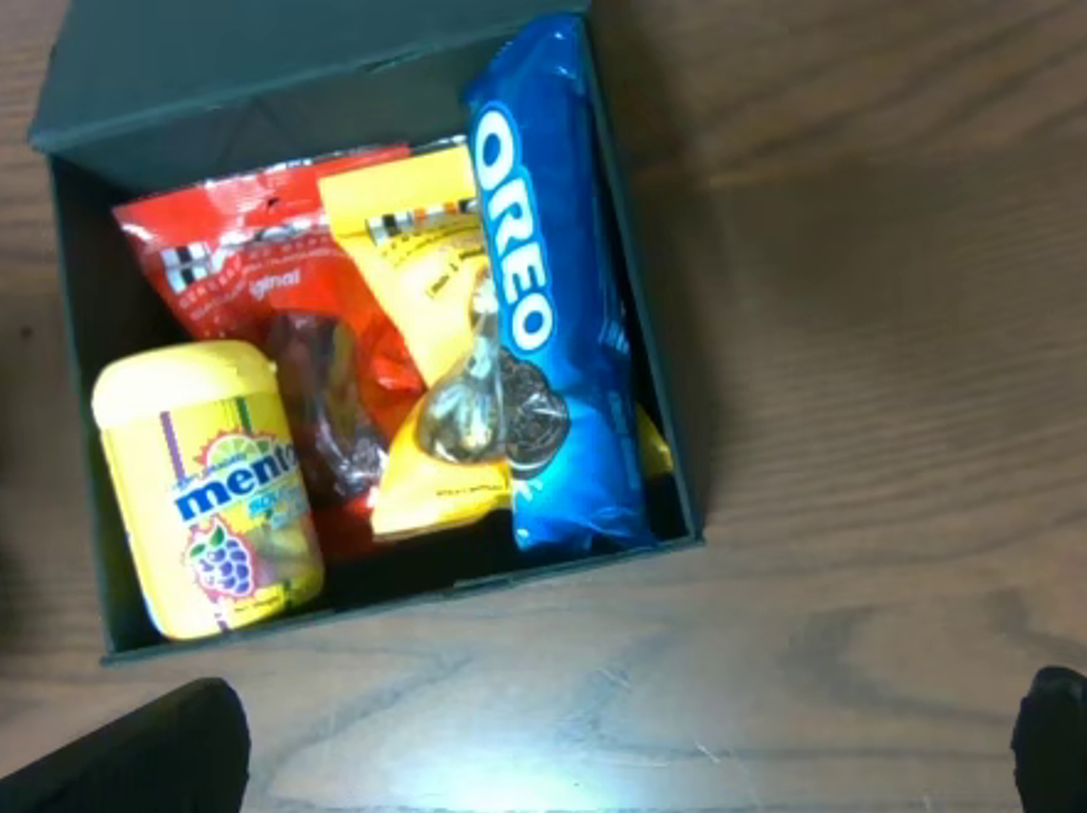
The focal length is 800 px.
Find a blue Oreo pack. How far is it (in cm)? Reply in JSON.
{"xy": [578, 506], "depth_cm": 23.8}
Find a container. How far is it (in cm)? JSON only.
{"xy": [191, 415], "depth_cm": 24.6}
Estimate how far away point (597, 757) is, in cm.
31.5
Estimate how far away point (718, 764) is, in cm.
31.0
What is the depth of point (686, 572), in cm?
32.0
